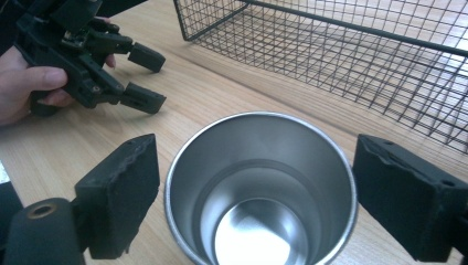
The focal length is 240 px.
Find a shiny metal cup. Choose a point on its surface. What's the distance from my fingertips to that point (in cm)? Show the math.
Where the fingertips would meet: at (252, 146), depth ≈ 11.2 cm
Shiny metal cup: at (261, 197), depth ≈ 15.7 cm
Ahead = object depth − fingertip depth = 15.7 − 11.2 = 4.5 cm
Right of the fingertips ≈ 0.9 cm
Down from the fingertips ≈ 3.6 cm
Straight-line distance = √(ahead² + right² + down²) = √(4.5² + 0.9² + 3.6²) = 5.8 cm
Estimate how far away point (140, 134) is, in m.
0.24
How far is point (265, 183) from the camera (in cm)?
15.3
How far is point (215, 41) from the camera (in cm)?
35.1
